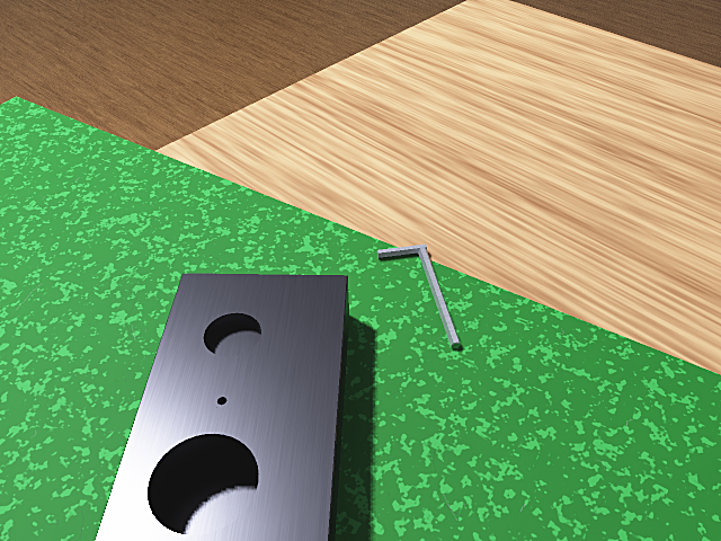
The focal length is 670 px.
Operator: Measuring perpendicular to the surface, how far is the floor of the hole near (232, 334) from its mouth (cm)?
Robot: 1
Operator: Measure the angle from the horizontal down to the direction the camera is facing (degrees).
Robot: 44
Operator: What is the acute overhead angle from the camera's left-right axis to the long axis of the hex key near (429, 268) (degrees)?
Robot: 80
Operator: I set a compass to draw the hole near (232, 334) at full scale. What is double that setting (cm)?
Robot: 3
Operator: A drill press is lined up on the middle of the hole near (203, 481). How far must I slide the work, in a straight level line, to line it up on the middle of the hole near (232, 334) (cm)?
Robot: 7
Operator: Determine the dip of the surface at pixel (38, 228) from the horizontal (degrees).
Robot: 0
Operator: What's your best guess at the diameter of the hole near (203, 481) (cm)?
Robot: 4
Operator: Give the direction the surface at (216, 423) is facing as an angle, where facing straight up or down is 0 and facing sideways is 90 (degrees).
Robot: 0
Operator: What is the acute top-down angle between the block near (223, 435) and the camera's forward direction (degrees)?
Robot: 3
